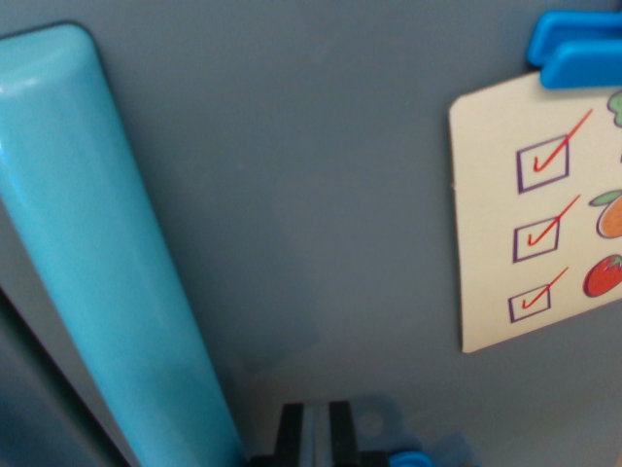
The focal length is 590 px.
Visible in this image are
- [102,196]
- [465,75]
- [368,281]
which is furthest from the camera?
[368,281]

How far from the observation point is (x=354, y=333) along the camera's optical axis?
11.13 inches

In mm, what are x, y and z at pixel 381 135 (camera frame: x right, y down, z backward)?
(24, -38, -217)

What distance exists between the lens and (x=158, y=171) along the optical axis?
20.5 centimetres

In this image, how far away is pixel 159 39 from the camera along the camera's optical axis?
0.179m

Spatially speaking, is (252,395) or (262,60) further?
(252,395)

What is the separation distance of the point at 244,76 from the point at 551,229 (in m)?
0.155

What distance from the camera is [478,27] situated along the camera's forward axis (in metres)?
0.200

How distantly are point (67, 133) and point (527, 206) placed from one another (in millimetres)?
181

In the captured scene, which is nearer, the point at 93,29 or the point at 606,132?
the point at 93,29

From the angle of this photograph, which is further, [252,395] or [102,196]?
[252,395]

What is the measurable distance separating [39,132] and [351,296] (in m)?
0.150

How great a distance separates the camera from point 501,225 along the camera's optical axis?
0.837 ft

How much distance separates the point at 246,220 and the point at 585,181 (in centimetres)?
14.3

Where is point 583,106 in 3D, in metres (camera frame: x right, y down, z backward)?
(0.101, -0.050, -0.225)

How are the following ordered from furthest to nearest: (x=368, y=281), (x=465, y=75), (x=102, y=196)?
(x=368, y=281) → (x=465, y=75) → (x=102, y=196)

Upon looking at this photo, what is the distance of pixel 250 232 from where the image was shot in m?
0.230

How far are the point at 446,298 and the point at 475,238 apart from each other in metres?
0.039

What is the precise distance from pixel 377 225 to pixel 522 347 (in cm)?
13.5

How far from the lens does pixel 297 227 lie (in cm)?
23.4

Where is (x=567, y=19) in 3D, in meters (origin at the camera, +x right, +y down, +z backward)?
(0.083, -0.072, -0.196)

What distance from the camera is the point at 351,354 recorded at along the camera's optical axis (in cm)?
29.2

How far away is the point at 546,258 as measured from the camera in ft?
0.909
